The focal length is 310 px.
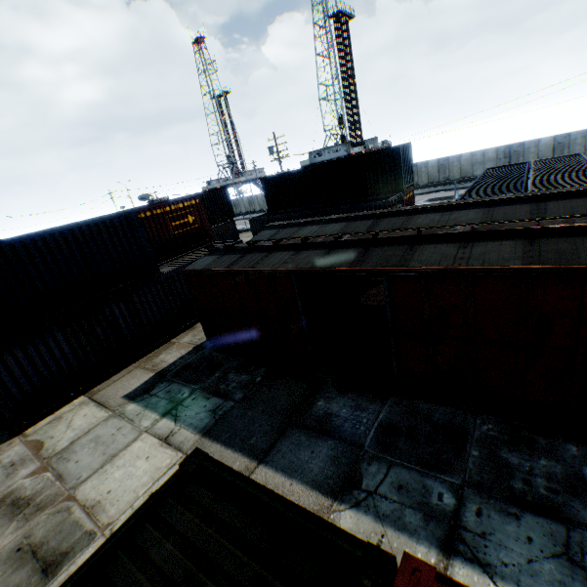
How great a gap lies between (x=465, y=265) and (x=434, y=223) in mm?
3911

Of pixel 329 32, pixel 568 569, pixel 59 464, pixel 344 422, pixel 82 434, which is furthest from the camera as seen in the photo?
pixel 329 32

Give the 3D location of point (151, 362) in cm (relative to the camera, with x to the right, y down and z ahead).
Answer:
(-592, 288, 1296)

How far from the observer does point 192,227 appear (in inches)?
720

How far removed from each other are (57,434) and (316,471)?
867 centimetres

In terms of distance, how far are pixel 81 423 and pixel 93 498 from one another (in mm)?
3624

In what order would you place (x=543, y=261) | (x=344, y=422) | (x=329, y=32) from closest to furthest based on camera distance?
(x=543, y=261) < (x=344, y=422) < (x=329, y=32)

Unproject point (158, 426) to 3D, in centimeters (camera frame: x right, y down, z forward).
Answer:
(-400, 392, 919)

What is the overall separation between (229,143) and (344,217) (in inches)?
2672

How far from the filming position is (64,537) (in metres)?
6.57

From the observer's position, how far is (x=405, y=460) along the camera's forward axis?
258 inches

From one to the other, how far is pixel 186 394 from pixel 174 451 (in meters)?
2.43

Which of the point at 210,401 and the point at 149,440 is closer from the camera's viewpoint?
the point at 149,440

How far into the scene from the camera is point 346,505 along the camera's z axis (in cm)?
595

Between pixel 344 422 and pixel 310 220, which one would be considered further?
pixel 310 220

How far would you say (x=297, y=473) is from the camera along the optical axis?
6.81 m

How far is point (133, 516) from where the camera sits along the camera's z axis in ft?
10.9

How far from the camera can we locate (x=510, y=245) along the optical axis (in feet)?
20.9

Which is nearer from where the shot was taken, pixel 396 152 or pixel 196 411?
pixel 196 411

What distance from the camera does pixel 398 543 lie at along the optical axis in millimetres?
5208

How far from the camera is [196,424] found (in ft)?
29.3

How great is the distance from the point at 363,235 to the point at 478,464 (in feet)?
19.3

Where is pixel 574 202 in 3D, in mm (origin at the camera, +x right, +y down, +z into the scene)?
(7261, -2352, 8153)
